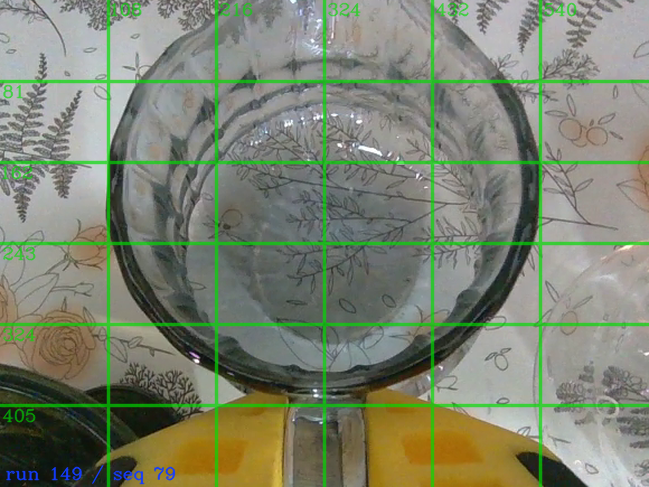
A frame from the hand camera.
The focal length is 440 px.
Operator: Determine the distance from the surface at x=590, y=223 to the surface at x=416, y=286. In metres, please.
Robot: 0.072 metres
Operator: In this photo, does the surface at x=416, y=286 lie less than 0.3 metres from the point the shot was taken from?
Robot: Yes
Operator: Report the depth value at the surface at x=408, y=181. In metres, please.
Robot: 0.175 metres
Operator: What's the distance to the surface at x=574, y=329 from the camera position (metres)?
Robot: 0.160 metres
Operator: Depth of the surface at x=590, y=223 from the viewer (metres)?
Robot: 0.168 metres
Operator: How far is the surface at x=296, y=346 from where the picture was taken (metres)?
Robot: 0.163 metres
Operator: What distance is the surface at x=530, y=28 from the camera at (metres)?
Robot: 0.187 metres
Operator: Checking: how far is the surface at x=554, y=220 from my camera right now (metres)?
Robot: 0.169 metres
